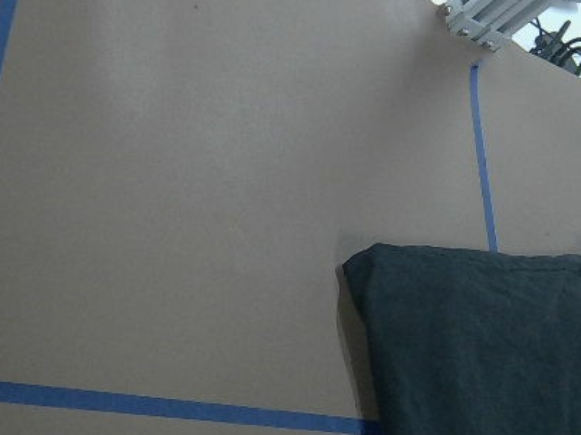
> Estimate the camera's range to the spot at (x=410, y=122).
56.1 cm
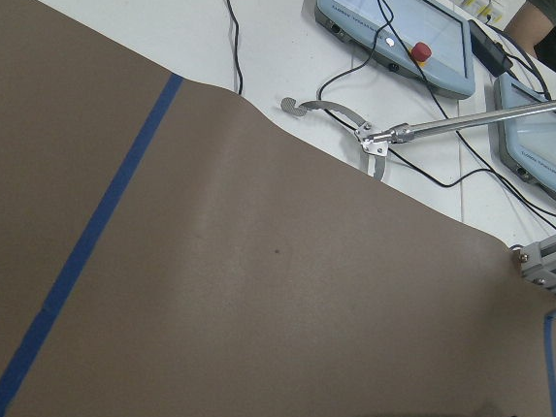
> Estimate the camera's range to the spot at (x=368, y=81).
67.5 cm
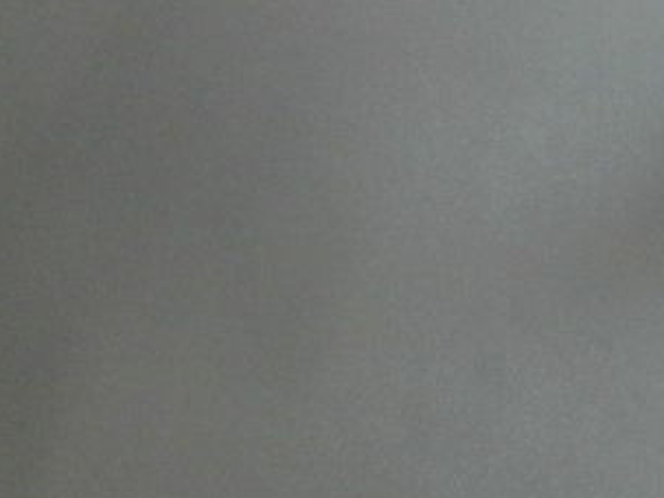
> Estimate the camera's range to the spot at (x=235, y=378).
25.8 cm
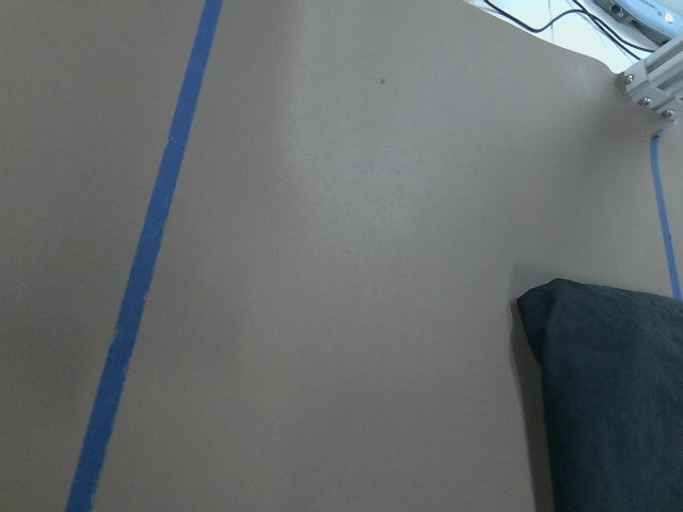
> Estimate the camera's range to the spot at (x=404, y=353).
28.3 cm
